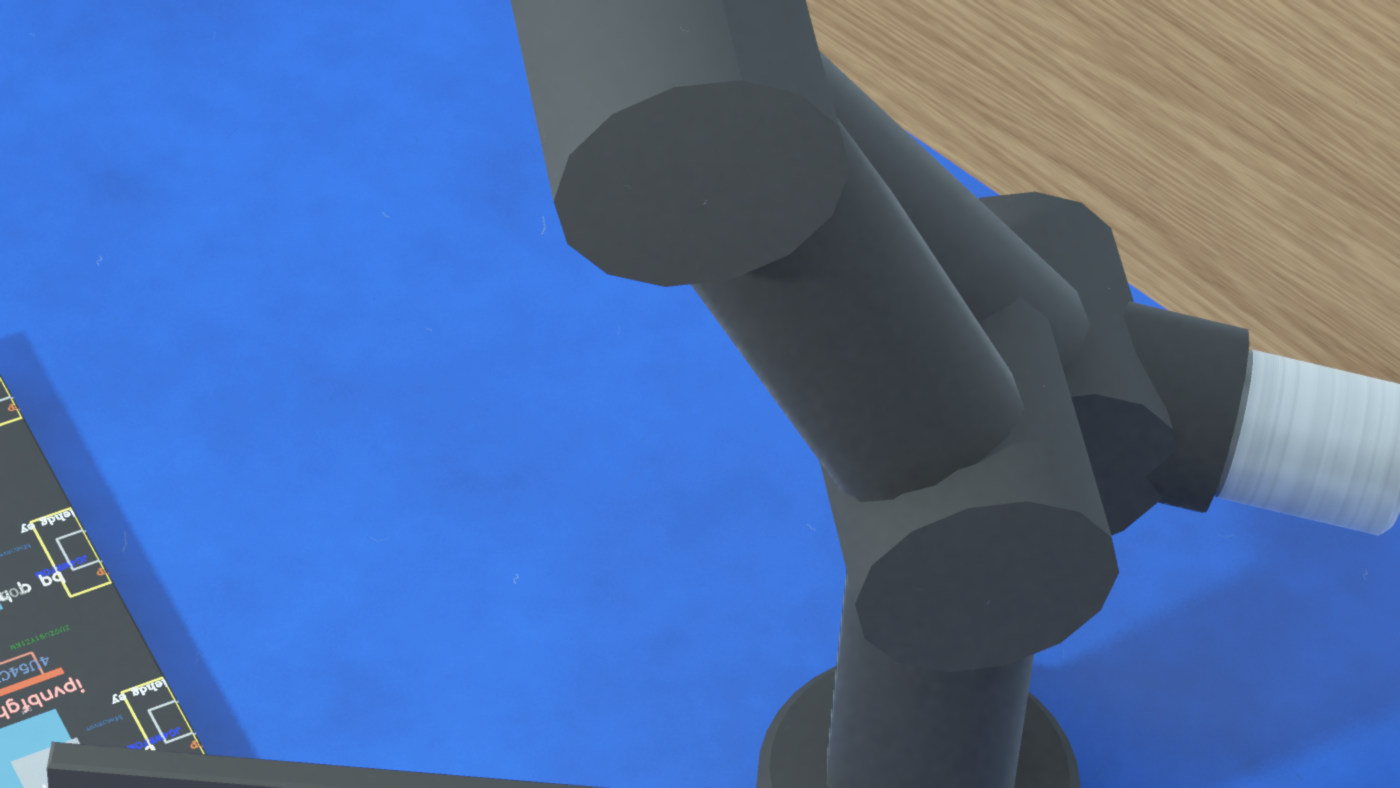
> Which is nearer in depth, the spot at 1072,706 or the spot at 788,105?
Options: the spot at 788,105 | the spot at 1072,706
the spot at 788,105
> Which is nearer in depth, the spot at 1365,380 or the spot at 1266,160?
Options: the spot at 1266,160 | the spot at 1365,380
the spot at 1365,380
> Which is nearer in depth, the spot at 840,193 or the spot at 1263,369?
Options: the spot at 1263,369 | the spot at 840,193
the spot at 840,193
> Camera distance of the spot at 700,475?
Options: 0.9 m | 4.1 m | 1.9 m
1.9 m
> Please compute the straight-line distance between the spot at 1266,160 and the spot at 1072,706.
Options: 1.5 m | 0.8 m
1.5 m
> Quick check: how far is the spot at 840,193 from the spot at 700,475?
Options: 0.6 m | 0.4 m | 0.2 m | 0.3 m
0.4 m
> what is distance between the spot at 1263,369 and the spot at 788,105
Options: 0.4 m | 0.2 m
0.4 m
